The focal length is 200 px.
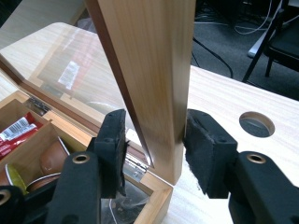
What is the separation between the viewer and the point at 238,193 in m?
0.07

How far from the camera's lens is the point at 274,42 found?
888mm

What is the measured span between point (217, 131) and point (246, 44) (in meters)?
1.79

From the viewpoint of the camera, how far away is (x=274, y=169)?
0.209 ft

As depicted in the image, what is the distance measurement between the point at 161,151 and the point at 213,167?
4.3 cm

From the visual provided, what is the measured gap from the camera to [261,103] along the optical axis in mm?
347

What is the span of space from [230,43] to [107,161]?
70.12 inches

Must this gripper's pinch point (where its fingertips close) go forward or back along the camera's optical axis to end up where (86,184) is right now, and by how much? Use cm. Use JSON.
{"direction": "back", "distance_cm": 5.8}

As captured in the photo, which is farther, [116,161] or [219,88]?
[219,88]

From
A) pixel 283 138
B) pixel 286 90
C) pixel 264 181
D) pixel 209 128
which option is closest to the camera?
pixel 264 181

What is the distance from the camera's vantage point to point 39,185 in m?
0.19

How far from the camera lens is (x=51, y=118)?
8.70 inches

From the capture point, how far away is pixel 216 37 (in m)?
1.69

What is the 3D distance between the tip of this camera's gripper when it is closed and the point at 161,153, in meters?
0.02

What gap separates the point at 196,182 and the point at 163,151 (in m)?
0.17

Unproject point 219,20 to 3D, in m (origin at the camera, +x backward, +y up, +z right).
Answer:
(-1.893, 0.846, 0.645)

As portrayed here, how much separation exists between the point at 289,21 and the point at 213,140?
2003 millimetres

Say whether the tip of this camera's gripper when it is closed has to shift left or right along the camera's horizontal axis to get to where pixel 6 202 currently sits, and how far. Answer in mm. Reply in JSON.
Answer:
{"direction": "left", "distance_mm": 39}

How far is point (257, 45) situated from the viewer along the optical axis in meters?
1.55

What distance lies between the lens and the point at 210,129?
0.08 m

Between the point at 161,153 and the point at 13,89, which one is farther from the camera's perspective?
the point at 13,89

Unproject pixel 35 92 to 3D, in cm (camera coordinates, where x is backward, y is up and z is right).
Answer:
(-24.5, 2.4, -14.3)

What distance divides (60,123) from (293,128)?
1.070 feet

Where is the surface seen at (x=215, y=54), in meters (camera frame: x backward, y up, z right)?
(-1.525, 0.425, 0.484)

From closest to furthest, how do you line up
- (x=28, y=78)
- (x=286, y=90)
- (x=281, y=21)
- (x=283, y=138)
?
(x=28, y=78)
(x=283, y=138)
(x=281, y=21)
(x=286, y=90)

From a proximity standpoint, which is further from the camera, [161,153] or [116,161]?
[161,153]

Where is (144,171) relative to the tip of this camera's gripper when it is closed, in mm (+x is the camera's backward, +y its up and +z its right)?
(-72, -48, -7)
